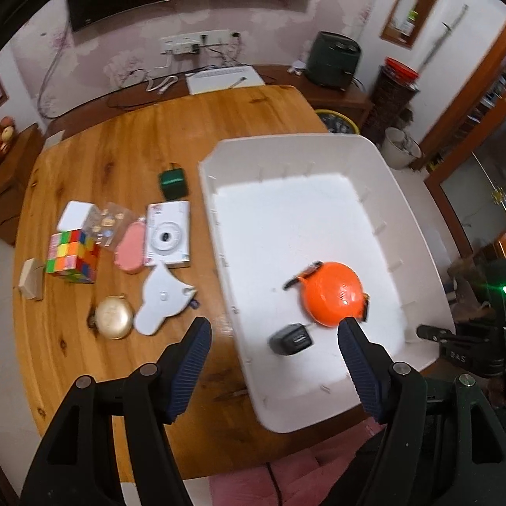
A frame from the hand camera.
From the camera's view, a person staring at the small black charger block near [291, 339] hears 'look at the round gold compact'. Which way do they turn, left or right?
left
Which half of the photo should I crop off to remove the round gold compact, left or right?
left
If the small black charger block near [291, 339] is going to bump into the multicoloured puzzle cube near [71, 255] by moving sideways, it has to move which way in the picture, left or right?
left
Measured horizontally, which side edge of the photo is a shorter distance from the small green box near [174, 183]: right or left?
left
